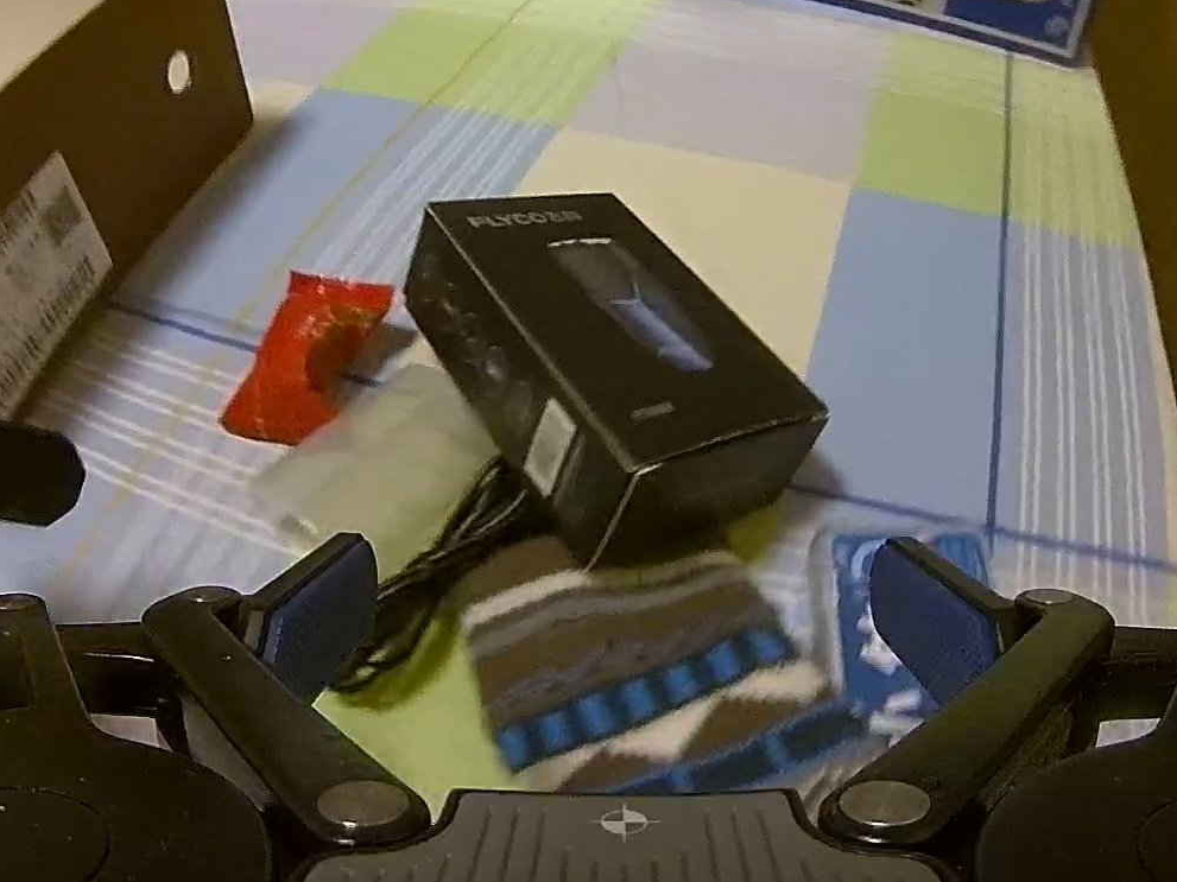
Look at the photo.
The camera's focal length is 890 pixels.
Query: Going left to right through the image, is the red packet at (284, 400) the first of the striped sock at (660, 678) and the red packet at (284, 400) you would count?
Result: yes
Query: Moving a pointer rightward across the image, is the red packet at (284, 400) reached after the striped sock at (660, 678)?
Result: no
